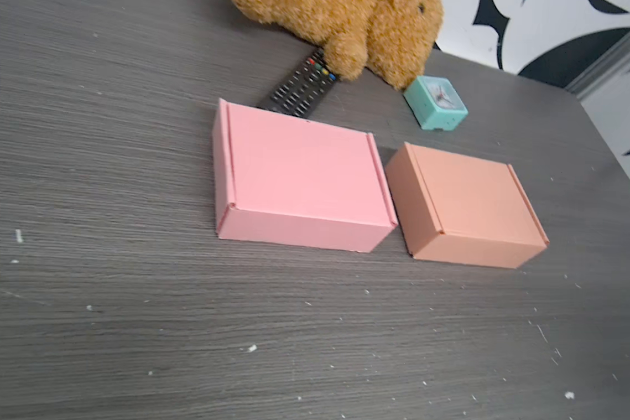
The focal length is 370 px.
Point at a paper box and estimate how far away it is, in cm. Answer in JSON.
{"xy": [438, 108], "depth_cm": 45.8}
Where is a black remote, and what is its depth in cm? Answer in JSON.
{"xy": [310, 81], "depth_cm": 41.6}
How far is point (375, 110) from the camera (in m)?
0.465
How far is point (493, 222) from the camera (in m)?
0.370
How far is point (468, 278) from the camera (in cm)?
38.4
